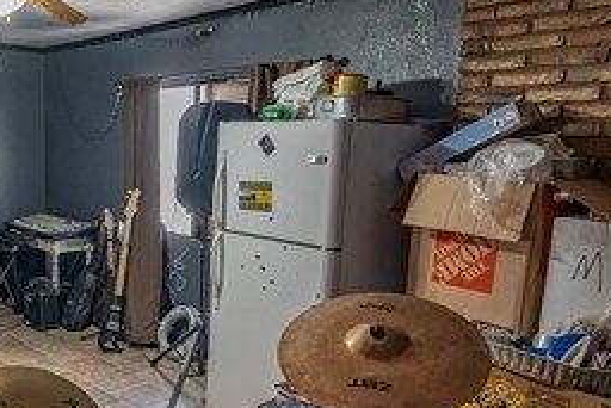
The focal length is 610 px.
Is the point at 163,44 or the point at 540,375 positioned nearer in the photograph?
the point at 540,375

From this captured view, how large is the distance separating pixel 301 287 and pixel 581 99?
1308mm

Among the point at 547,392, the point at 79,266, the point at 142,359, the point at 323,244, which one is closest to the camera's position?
the point at 547,392

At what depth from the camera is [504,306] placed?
2541 millimetres

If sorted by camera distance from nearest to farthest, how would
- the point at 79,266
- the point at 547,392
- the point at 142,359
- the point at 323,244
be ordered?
the point at 547,392 → the point at 323,244 → the point at 142,359 → the point at 79,266

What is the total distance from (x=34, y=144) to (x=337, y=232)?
12.6 ft

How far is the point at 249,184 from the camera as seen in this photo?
3.01 metres

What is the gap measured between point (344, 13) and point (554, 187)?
5.06ft

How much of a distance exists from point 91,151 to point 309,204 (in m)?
2.98

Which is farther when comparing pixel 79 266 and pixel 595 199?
pixel 79 266

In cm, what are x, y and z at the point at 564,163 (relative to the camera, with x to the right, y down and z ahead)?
(87, -13, 253)

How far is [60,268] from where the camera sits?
4931 mm

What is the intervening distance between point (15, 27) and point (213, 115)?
6.18ft

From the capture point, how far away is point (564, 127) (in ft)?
9.25

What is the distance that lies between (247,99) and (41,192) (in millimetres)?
2668

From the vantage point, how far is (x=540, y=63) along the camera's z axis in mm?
2864

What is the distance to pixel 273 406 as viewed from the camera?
8.23ft

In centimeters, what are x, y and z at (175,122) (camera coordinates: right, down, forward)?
(-102, -61, 459)

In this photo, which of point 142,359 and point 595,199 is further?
point 142,359

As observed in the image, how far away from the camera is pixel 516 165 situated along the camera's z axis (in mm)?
2526

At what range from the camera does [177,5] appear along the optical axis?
383 cm

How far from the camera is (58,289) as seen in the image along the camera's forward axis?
179 inches

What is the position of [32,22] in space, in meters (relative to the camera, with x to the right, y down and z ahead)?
(-1.94, -1.29, 4.06)
